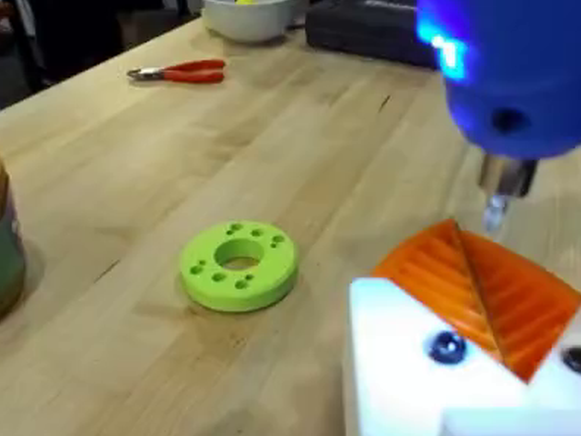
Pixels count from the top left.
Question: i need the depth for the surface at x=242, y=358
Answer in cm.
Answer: The surface at x=242, y=358 sits about 36 cm away.

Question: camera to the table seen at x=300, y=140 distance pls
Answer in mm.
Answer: 601 mm from the camera.

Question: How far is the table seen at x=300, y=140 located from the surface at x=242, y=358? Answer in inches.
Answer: Somewhere around 12 in.

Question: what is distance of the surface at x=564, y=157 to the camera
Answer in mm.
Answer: The camera is 559 mm from the surface at x=564, y=157.

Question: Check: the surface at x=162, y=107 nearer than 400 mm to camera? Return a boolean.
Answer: false

